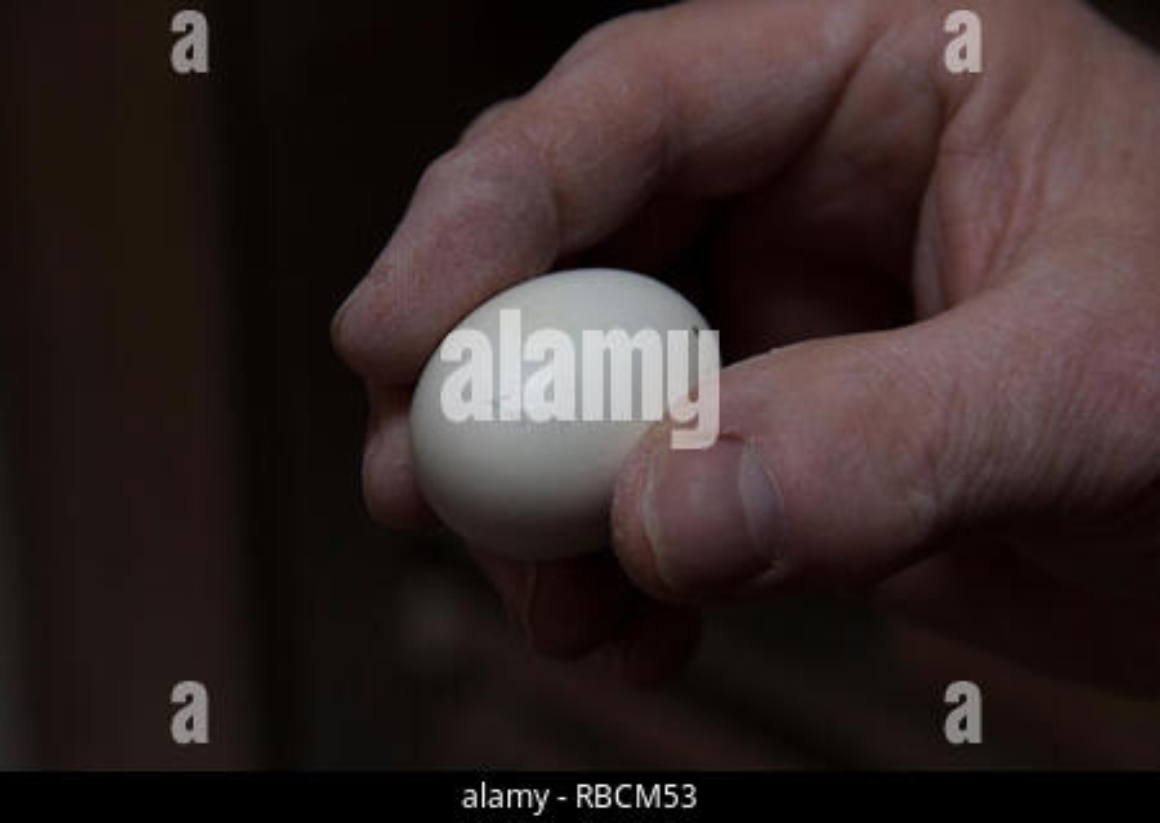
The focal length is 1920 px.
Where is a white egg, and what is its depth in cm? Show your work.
Pixel: (532, 450)
Edges: (460, 535), (632, 274)
Apparent span = sqrt((632 - 460)^2 + (535 - 274)^2) = 313 px
Real span ≈ 3.2 cm
Depth = focal length * real span / apparent span = 1920 * 3.2 / 313 = 19.6 cm
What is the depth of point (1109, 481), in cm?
20.0
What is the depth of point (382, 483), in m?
0.228
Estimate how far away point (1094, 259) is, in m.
0.204
